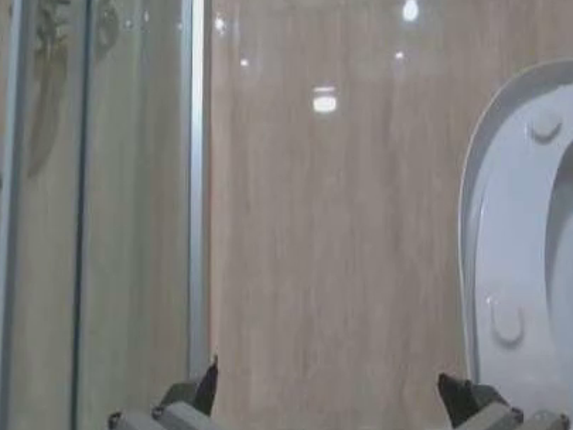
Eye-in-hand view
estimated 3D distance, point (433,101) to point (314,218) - 29.0 centimeters
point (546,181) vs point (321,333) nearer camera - point (546,181)
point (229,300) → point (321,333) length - 17.6 centimeters
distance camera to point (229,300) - 85.2 centimeters
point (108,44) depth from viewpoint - 58.8 centimeters
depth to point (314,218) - 87.1 centimeters
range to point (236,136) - 92.7 centimeters
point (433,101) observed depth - 88.8 centimeters
